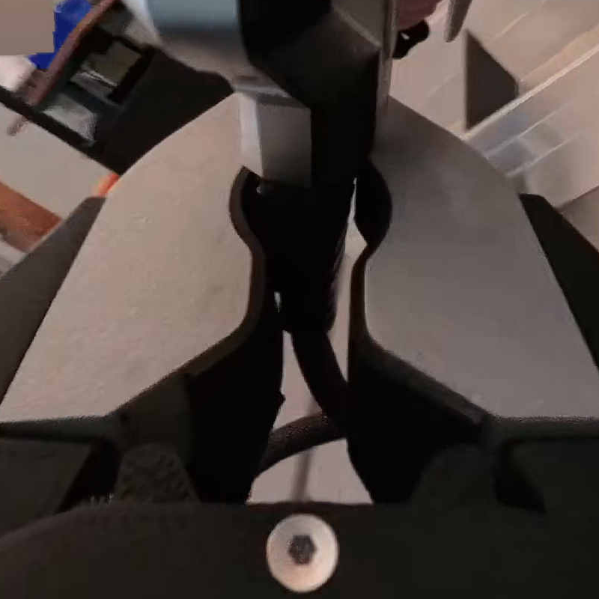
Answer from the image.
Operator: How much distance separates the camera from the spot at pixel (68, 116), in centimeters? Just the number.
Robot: 310.5
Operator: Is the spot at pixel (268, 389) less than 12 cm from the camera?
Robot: Yes.
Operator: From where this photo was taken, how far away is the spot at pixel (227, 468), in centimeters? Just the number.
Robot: 9.5
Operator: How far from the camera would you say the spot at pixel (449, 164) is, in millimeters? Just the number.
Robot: 97
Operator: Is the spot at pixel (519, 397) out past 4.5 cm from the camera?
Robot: Yes.
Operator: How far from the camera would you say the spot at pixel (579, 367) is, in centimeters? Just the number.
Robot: 7.2
